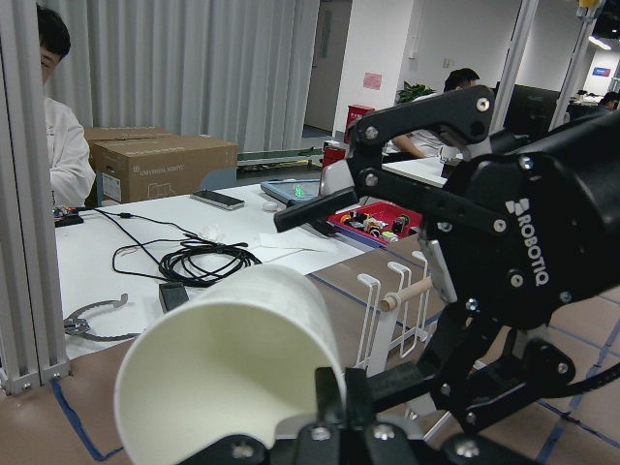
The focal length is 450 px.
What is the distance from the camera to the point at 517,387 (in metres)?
0.203

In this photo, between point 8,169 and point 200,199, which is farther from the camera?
point 200,199

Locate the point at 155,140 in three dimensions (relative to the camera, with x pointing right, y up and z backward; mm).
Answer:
(-1098, 631, -3104)

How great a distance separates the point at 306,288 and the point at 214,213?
115.0cm

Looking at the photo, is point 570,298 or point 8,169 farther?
point 8,169

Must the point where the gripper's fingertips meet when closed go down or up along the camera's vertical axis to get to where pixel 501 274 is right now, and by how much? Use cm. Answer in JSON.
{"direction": "up", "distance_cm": 4.0}

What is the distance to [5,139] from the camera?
1.313 feet

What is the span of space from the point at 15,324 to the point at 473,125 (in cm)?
49.1

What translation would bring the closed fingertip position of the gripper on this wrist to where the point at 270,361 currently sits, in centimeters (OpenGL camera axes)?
(-3.2, -0.3, -5.0)

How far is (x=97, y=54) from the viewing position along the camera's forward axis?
10.374ft

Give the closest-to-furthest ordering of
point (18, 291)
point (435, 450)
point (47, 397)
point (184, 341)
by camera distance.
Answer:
point (435, 450) < point (184, 341) < point (18, 291) < point (47, 397)

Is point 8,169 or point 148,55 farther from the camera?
point 148,55

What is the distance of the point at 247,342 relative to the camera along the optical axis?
8.32 inches

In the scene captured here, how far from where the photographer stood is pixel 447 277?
0.195 metres

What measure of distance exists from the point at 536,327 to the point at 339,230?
106.7cm

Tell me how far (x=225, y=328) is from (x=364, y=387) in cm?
8.7

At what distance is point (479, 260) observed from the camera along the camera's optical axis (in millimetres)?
194

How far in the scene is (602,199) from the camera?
17.3cm

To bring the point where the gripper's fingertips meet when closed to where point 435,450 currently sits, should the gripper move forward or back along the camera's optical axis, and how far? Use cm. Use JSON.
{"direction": "back", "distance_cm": 4.6}

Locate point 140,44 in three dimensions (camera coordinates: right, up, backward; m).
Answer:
(-1.298, 1.411, -3.357)

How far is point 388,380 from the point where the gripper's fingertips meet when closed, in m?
0.059

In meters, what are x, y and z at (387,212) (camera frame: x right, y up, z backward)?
(0.244, 0.064, -1.475)

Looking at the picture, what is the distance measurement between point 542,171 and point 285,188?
135.7 cm

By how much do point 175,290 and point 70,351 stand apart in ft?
0.681

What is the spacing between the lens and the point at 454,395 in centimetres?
20.3

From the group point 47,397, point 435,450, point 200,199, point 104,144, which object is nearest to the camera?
point 435,450

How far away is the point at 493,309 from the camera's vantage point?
198 millimetres
